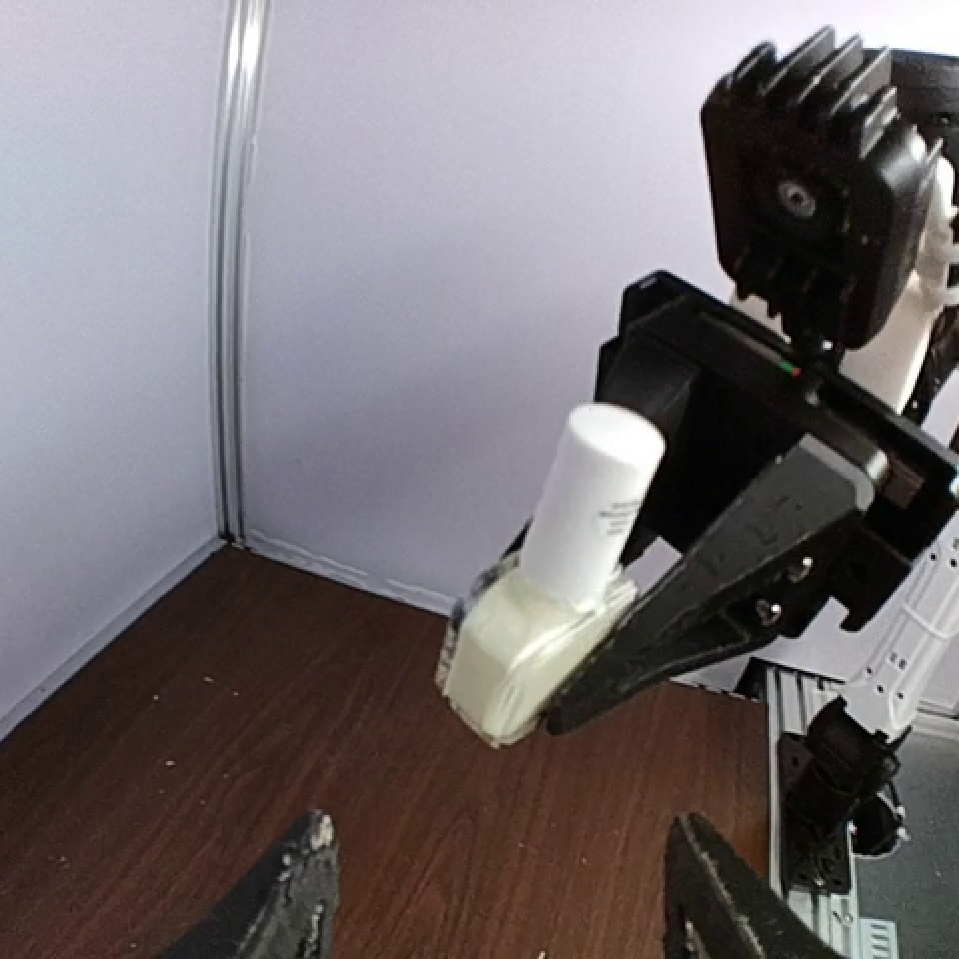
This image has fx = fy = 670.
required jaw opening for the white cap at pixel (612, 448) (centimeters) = 1.5
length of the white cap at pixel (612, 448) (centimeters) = 3.4
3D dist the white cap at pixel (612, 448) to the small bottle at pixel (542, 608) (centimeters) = 3.2
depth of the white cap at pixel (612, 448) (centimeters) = 9.8
